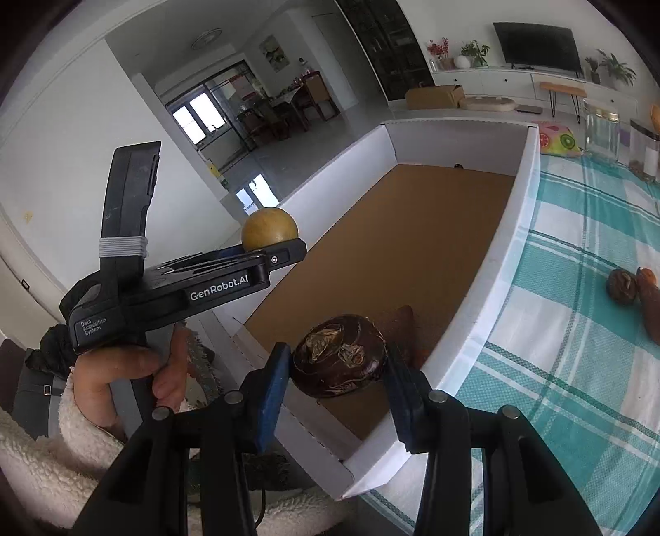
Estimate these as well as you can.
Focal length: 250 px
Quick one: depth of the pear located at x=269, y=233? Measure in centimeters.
19.1 centimeters
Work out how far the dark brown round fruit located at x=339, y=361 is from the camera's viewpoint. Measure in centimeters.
10.1 centimeters
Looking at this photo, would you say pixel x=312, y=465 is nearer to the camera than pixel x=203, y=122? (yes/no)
yes
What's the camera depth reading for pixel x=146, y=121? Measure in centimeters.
109.9 centimeters
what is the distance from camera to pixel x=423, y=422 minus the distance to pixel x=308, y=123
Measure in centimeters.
-360.5 centimeters
